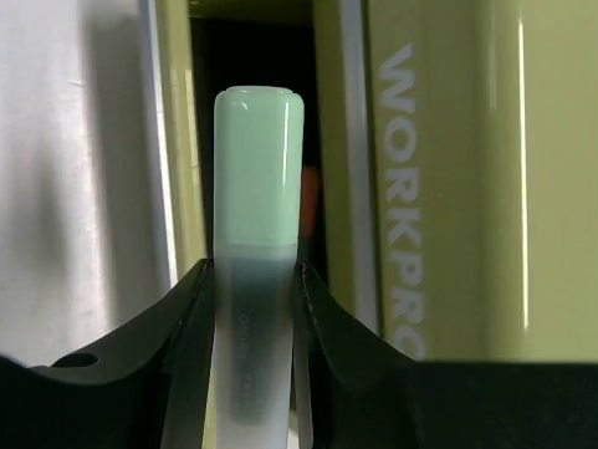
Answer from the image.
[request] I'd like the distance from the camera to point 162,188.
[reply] 22.8 centimetres
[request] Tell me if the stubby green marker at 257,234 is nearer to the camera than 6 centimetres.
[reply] No
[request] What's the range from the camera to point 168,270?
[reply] 23.4 centimetres
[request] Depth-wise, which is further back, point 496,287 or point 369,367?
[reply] Point 496,287
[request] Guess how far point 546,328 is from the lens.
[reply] 17.5 centimetres
